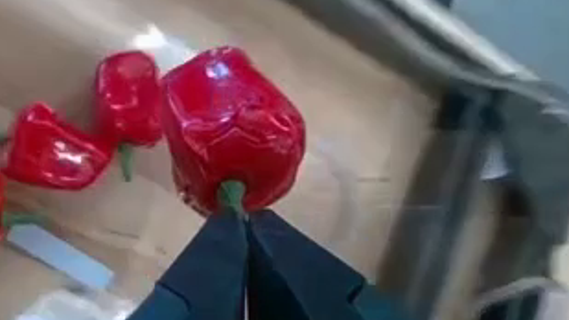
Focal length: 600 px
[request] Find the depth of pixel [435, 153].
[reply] 0.300 metres
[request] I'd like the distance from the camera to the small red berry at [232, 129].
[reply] 0.123 metres
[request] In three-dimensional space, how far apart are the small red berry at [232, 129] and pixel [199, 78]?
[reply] 0.018 metres
